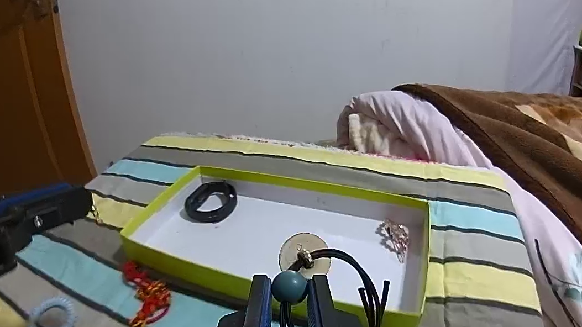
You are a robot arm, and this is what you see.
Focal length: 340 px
For a 2.5 centimeters opening, is the black wristband narrow enough? Answer: No.
In terms of depth, which comes first from the camera: the black wristband or the brown blanket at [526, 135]? Answer: black wristband
